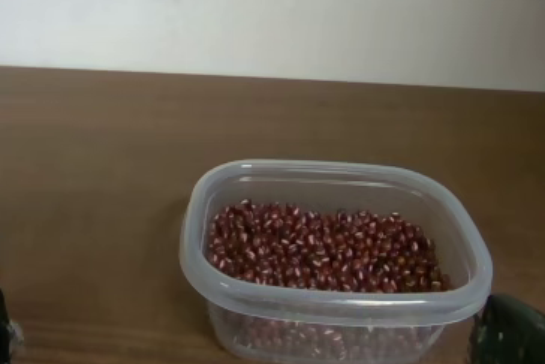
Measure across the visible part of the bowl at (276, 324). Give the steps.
True size: about 15.6 cm
Opposite edges: (179, 258), (492, 271)
Size in pixels = sqrt((492 - 179)^2 + (271 - 258)^2) = 313 px
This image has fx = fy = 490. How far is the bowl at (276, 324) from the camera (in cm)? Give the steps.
Distance = focal length * true size / size in pixels = 490 * 15.6 / 313 = 24.4 cm
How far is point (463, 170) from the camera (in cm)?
45.8
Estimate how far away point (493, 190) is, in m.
0.431
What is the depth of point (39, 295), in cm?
30.7
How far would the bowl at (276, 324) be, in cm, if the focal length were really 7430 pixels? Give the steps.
Distance = focal length * true size / size in pixels = 7430 * 15.6 / 313 = 370.3 cm
